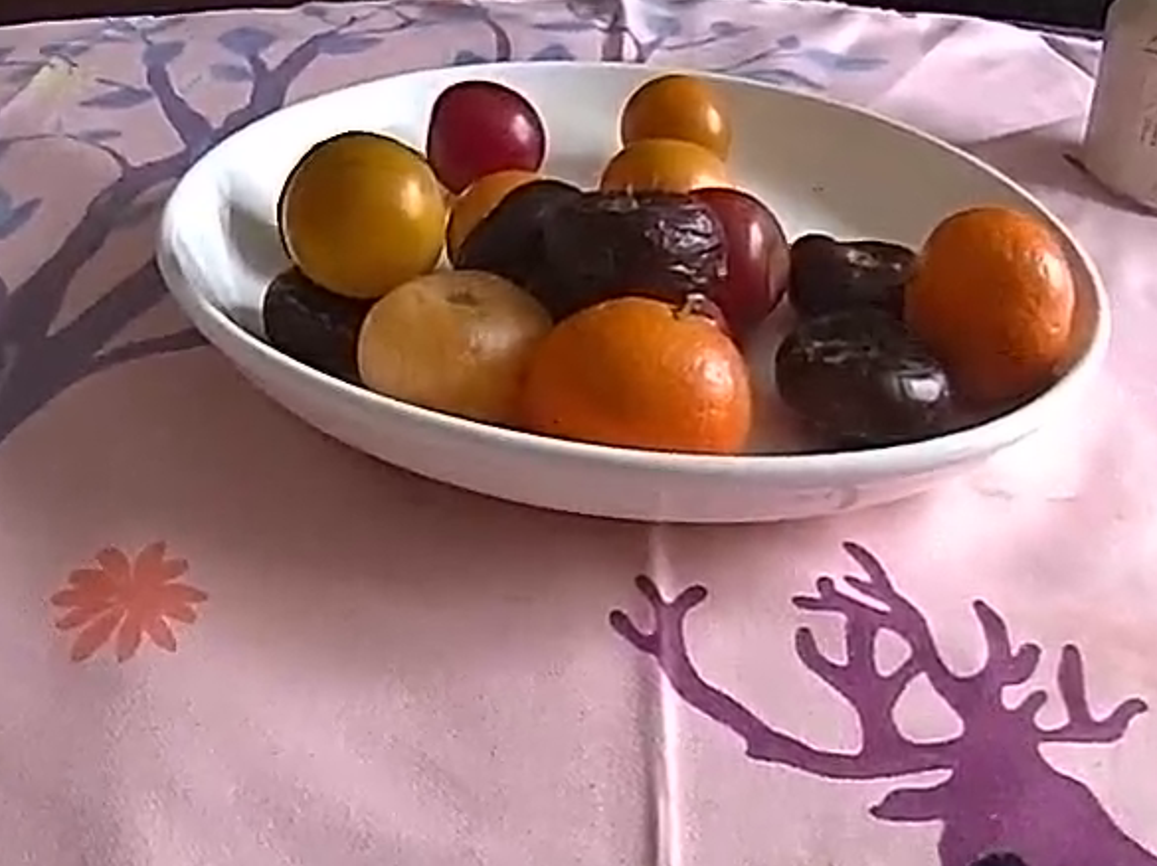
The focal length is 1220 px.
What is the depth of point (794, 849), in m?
0.197
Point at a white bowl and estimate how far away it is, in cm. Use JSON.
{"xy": [849, 173], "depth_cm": 38.6}
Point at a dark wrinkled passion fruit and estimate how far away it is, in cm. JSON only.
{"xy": [859, 378], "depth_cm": 26.2}
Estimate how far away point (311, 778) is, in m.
0.210
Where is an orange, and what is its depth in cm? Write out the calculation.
Position in the image: (651, 378)
Edge pixels: (525, 363), (750, 383)
Apparent size = √((750 - 525)² + (383 - 363)²) = 226 px
Real size ≈ 4.5 cm
Depth = focal length · real size / apparent size = 1220 · 4.5 / 226 = 24.3 cm
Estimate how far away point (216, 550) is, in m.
0.256
